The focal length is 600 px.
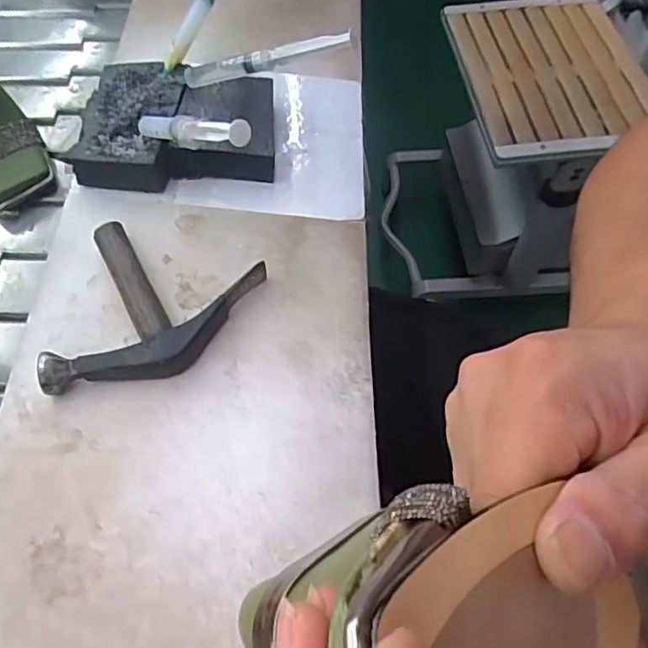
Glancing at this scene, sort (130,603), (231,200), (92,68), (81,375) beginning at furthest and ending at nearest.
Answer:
(92,68)
(231,200)
(81,375)
(130,603)

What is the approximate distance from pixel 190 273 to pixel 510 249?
83.5 centimetres

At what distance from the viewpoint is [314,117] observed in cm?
52.9

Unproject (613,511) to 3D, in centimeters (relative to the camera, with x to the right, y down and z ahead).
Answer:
(7.6, 4.9, 17.1)

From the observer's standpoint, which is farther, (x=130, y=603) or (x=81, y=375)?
(x=81, y=375)

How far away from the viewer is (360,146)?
1.723 ft

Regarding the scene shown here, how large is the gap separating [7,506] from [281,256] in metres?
0.253

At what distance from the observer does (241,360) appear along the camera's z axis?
0.418m

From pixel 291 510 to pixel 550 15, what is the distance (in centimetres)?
101.7

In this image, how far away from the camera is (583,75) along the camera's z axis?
3.314 feet

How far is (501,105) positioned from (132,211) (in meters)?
0.735

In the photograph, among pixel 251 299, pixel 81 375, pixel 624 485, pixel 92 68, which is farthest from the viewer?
pixel 92 68

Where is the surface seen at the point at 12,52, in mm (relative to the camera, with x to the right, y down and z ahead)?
(-371, -323, 661)

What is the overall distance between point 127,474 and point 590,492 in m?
0.285

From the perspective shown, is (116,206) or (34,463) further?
(116,206)

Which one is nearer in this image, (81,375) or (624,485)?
(624,485)

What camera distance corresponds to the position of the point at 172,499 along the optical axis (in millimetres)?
372

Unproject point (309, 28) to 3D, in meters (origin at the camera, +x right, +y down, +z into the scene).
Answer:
(-0.016, -0.314, 0.617)

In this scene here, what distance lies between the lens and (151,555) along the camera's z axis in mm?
356

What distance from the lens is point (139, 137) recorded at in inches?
18.74

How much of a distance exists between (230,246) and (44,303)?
0.147m

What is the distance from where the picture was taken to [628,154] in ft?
1.242

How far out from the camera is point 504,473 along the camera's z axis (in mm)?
182
